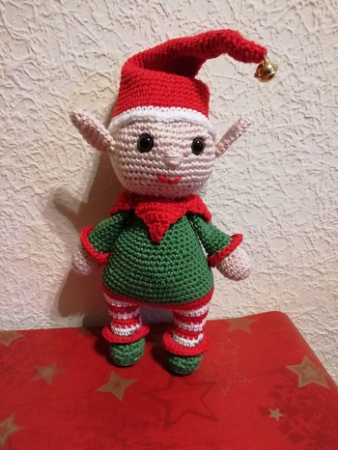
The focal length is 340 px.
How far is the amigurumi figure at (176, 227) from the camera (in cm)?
27.2
